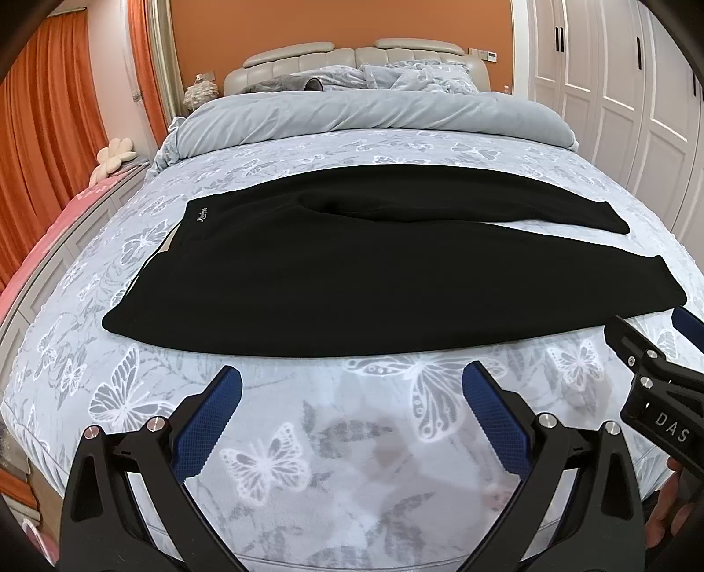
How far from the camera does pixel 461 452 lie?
15.7 centimetres

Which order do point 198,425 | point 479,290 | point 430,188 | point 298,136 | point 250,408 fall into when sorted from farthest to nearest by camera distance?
point 298,136, point 430,188, point 479,290, point 250,408, point 198,425

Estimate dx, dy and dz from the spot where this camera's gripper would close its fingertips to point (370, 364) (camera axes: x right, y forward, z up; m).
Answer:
(0.017, 0.090, -0.031)

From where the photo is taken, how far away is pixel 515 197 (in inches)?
15.07

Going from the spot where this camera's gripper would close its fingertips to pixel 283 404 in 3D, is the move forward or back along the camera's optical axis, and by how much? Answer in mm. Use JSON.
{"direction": "forward", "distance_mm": 68}

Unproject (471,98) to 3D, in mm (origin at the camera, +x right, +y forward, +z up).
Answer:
(447, 744, 690)

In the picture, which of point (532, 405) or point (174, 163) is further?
point (174, 163)

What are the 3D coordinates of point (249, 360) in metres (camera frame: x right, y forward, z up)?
(-0.092, 0.230, -0.068)

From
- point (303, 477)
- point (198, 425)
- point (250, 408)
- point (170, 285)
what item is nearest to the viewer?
point (198, 425)

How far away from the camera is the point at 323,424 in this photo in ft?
0.607

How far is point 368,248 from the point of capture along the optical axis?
0.305 m

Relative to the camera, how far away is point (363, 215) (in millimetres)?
345

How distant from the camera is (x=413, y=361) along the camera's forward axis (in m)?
0.218

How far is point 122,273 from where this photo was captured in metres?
0.354

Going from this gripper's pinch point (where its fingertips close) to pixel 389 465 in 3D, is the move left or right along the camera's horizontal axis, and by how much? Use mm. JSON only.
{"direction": "right", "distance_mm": 27}

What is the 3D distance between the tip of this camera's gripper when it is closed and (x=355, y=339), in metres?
0.102

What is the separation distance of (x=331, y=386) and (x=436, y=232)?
0.220 m

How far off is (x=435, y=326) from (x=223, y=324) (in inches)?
8.05

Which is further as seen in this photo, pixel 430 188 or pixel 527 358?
pixel 430 188

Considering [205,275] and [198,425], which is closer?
[198,425]

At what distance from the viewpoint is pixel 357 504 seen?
139 mm

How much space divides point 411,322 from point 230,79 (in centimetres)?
206.4

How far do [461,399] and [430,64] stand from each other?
1.880 m

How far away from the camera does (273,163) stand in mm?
634

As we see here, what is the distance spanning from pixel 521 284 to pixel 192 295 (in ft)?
1.228

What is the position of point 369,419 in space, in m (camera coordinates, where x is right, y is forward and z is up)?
(0.015, 0.186, -0.100)

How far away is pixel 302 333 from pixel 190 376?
0.121 metres
